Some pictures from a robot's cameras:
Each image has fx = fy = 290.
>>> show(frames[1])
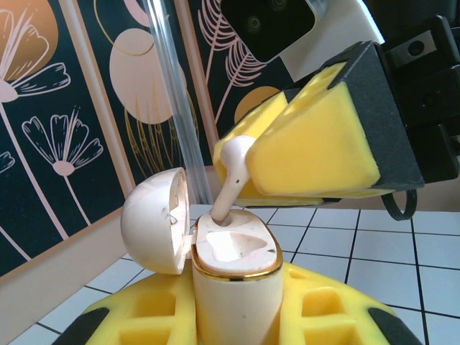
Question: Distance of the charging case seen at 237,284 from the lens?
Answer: 0.066 m

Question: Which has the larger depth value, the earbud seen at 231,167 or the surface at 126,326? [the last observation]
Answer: The earbud seen at 231,167

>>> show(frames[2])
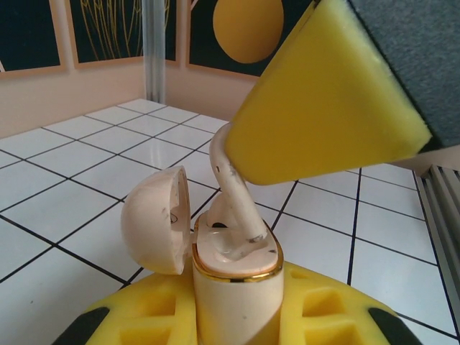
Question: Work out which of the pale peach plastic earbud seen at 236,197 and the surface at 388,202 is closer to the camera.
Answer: The pale peach plastic earbud seen at 236,197

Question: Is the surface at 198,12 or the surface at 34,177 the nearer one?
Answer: The surface at 34,177

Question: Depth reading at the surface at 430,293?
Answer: 0.304 m

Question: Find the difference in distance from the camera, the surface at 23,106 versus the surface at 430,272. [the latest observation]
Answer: 0.189 m

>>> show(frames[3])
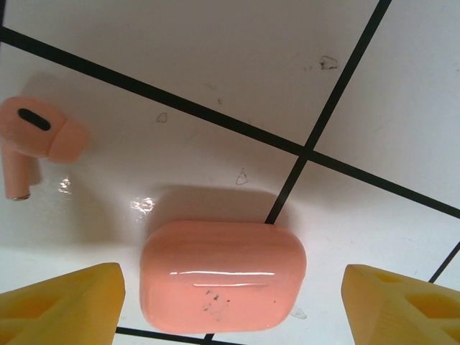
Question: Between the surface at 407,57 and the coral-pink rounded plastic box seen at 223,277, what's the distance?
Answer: 0.097 m

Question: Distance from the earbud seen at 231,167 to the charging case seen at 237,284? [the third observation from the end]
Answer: 0.039 m

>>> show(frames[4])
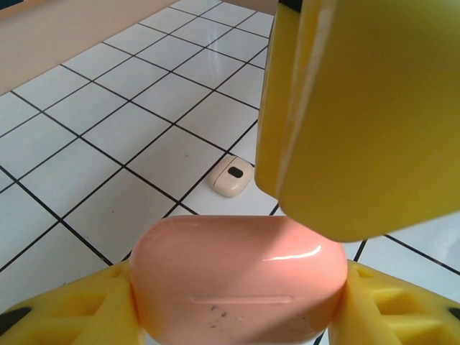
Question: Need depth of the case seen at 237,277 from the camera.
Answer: 0.067 m

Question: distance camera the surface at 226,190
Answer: 0.335 m

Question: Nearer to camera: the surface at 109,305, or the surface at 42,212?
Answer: The surface at 109,305

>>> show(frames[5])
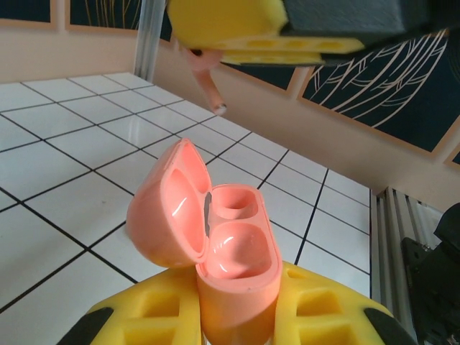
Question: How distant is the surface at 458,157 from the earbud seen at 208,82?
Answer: 0.697 m

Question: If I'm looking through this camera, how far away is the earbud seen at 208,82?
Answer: 0.107 m

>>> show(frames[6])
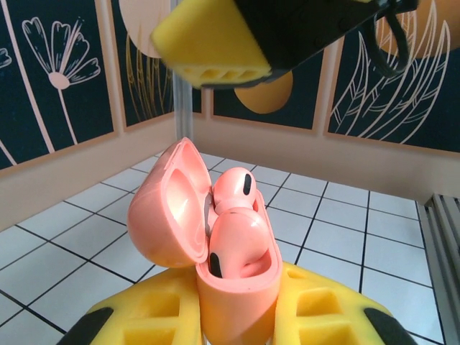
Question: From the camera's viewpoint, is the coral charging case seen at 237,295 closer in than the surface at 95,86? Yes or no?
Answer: Yes

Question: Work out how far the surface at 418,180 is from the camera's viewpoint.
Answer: 0.702 m

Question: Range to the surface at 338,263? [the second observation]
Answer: 0.329 m

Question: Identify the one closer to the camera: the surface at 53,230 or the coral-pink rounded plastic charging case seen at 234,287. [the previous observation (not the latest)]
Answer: The coral-pink rounded plastic charging case seen at 234,287

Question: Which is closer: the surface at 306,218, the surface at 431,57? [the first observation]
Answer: The surface at 431,57

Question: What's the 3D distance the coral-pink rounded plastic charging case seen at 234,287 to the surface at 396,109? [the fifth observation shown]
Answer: 0.680 m

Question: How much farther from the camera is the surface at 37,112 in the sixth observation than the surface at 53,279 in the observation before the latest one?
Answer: 0.274 m

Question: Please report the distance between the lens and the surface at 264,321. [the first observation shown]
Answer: 0.069 m

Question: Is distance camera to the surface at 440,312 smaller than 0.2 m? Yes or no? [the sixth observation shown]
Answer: No

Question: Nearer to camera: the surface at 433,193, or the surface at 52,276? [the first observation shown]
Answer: The surface at 52,276

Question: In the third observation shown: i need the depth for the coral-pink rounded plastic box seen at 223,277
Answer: 0.093 m

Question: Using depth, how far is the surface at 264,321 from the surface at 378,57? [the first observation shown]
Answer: 0.098 m

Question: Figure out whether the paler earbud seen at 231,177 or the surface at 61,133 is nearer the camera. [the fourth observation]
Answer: The paler earbud seen at 231,177

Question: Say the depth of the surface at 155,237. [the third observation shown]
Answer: 0.094 m

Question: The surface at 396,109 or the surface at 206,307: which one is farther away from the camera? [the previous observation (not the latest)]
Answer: The surface at 396,109

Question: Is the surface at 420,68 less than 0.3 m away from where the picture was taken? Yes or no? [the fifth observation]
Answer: No

